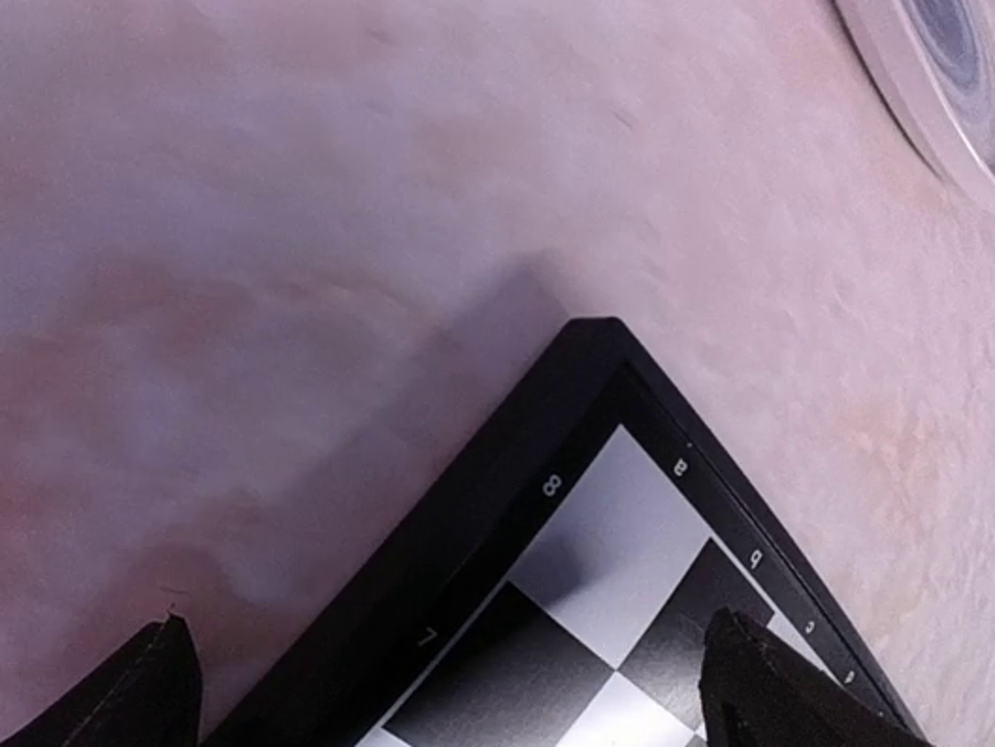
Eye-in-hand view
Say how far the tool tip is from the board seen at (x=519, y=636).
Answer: 0.015 m.
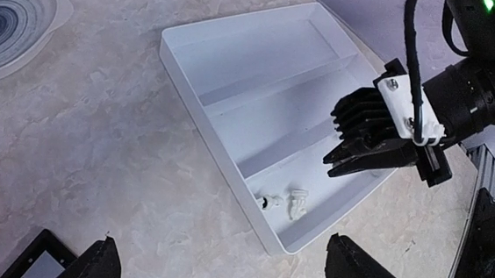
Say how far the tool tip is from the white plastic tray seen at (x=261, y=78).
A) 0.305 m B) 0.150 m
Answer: A
